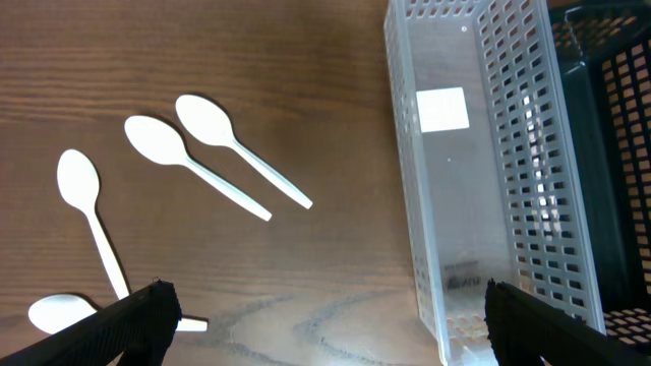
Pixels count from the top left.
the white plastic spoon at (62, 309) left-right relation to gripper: Left
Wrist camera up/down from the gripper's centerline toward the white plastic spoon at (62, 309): Down
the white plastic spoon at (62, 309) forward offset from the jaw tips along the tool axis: 6.1 inches
